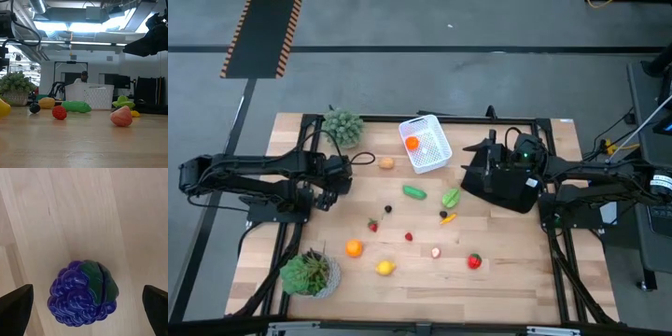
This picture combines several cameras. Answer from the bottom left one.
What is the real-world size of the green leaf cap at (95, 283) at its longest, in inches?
Approximately 1.3 in.

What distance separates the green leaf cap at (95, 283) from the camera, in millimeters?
114 mm or so.

